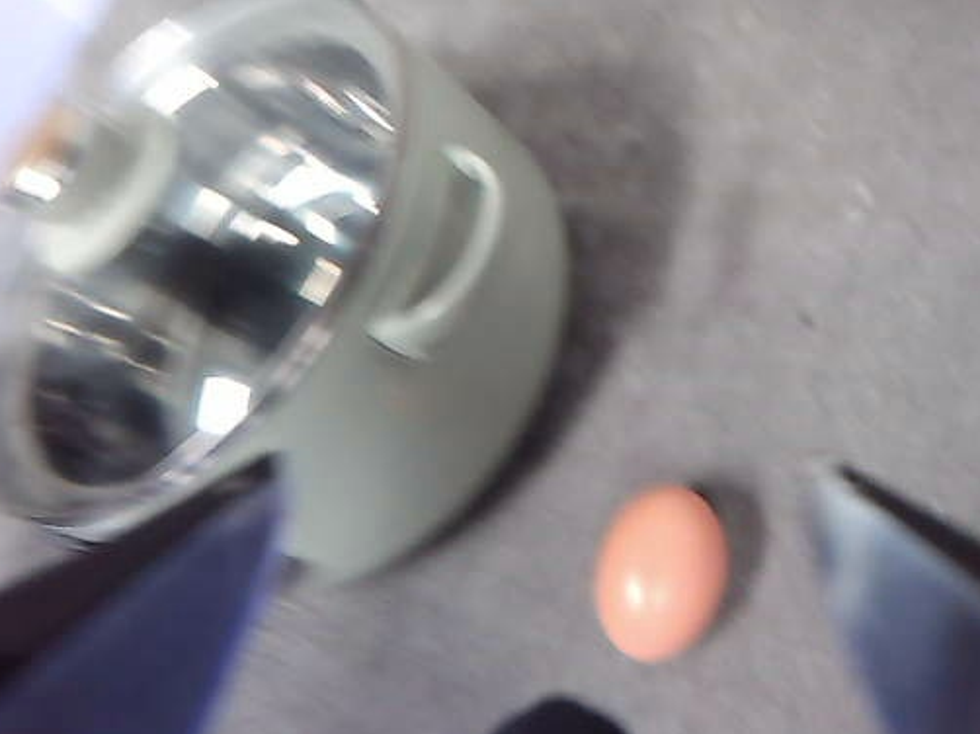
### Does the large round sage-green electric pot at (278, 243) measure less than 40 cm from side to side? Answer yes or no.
Yes

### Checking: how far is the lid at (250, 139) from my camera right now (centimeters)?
It's roughly 42.4 cm from the lens.

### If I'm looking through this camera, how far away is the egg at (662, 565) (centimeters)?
That's 29.5 cm.

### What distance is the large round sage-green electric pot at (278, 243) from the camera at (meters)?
That's 0.447 m.

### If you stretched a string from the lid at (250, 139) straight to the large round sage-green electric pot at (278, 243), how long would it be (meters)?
It comes to 0.054 m.

